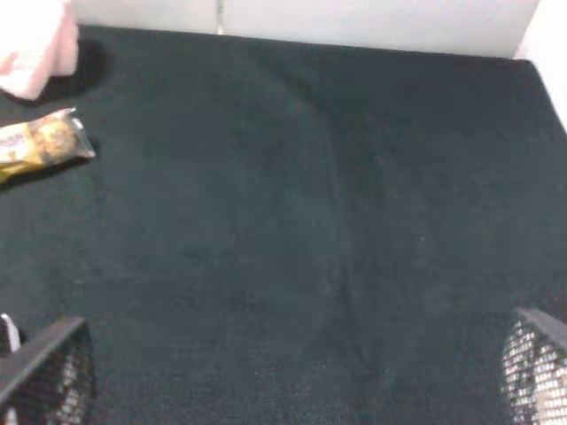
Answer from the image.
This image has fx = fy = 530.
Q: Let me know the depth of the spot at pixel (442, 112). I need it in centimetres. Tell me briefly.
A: The camera is 62 cm from the spot at pixel (442, 112).
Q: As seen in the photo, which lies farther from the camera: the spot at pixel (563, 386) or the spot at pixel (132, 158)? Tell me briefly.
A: The spot at pixel (132, 158) is further.
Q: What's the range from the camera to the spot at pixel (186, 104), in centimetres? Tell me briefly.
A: The camera is 58 cm from the spot at pixel (186, 104).
